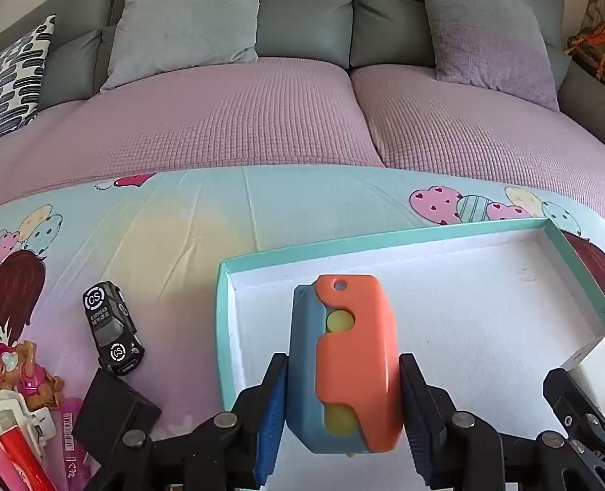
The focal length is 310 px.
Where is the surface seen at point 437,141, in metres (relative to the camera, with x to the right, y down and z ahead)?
(0.186, -0.153, 0.395)

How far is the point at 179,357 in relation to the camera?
182 mm

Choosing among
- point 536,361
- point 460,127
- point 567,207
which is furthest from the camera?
point 460,127

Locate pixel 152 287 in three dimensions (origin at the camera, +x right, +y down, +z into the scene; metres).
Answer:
(-0.115, 0.029, 0.216)

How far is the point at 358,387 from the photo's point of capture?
0.093m

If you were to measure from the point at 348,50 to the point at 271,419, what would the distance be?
889 mm

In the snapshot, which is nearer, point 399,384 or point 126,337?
point 399,384

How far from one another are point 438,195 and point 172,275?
0.827 feet

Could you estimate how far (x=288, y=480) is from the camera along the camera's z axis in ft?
0.425

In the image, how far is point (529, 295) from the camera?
0.661 ft

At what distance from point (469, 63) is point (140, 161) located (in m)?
0.698

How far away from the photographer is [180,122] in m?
0.409

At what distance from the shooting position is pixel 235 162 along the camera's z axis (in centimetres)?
36.5

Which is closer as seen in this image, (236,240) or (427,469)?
(427,469)

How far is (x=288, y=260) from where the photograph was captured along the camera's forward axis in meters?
0.205

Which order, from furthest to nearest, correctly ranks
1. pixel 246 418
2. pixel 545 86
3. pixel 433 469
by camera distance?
pixel 545 86
pixel 246 418
pixel 433 469

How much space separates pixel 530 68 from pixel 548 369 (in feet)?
2.635

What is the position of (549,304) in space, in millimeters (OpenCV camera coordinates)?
(204, 43, 195)

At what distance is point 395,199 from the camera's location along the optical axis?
0.279m

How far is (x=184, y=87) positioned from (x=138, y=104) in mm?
92

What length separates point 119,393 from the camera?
139 mm

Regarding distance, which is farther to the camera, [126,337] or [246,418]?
[126,337]

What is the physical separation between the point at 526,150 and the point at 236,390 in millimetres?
514
